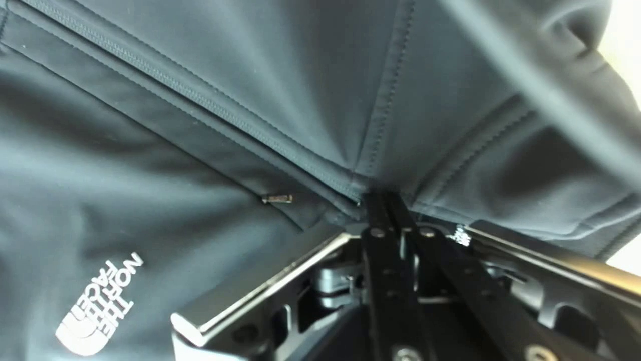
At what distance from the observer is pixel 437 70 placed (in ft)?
0.522

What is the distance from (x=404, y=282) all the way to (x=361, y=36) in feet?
0.357

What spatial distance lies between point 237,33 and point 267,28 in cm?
1.6

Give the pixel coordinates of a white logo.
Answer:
[99, 306]

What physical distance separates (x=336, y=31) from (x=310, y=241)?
0.092 metres

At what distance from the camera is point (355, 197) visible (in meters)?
0.179

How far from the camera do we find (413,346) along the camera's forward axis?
74mm

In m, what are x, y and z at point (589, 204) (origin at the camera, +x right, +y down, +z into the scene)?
(0.116, 0.011, 0.161)

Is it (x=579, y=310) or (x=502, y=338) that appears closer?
(x=502, y=338)

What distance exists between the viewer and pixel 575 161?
0.159 metres

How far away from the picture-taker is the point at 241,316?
0.309ft

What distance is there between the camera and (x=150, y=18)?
17.8 cm

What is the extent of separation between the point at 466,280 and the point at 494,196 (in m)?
0.086

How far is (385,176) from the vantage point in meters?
0.174

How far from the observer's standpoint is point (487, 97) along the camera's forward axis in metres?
0.161

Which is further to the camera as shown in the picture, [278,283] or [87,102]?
[87,102]

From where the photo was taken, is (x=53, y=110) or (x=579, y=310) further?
(x=53, y=110)

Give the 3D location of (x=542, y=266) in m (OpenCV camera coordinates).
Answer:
(0.067, 0.026, 0.112)
